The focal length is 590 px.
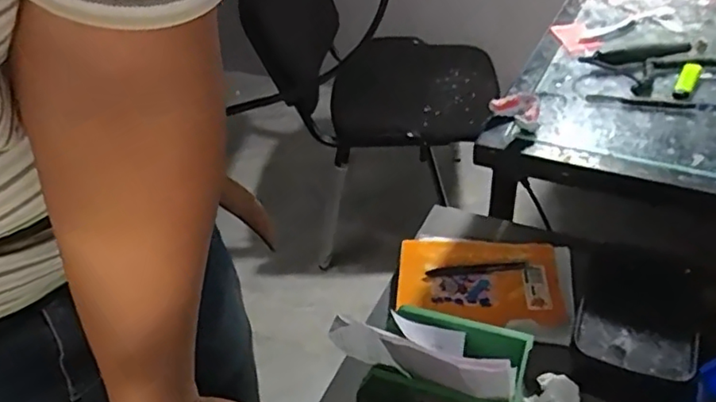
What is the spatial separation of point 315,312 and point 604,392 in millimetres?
910

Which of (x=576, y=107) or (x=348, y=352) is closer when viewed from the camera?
(x=348, y=352)

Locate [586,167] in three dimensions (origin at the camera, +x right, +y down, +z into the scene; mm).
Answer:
(263, -38, 683)

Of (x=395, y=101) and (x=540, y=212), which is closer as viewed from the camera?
(x=540, y=212)

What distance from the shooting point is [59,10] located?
0.24 metres

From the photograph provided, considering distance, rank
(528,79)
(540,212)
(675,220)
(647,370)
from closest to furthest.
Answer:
(647,370), (675,220), (528,79), (540,212)

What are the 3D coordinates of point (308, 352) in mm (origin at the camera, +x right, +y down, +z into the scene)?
(-120, 366, 1422)

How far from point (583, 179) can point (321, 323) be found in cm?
89.2

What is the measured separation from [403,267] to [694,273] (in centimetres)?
34.2

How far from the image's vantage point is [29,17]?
0.829 ft

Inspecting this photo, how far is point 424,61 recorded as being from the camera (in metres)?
1.55

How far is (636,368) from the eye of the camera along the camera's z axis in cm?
59.6

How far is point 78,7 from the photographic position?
0.24 m

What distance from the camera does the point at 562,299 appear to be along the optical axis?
29.00 inches

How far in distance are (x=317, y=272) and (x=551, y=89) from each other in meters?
0.91

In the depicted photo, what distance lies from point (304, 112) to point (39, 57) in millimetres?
1071

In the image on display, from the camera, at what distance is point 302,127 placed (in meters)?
1.52

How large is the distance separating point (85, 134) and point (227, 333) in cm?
41.2

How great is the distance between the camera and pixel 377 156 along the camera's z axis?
152.8cm

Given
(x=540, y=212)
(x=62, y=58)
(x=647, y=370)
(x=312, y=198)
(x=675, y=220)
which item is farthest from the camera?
(x=312, y=198)

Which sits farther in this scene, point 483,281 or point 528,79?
point 528,79

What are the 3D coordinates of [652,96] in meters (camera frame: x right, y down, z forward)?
(0.392, -0.139, 0.789)

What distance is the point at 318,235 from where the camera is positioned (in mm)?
1566
